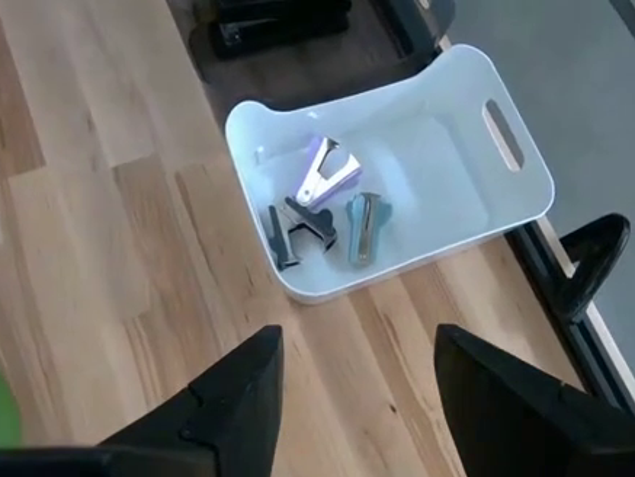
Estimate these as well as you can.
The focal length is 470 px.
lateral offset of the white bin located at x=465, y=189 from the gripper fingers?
10.9 centimeters right, approximately.
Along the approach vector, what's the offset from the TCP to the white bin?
29.1 centimeters or so.
